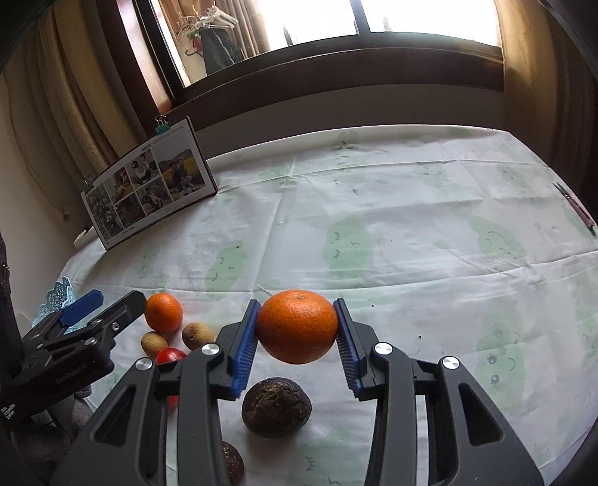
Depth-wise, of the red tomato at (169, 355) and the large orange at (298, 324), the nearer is the large orange.
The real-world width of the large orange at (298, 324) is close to 0.037 m.
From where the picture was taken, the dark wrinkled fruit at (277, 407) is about 0.105 m away.
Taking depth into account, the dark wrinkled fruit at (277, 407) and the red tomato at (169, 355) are 0.098 m apart.
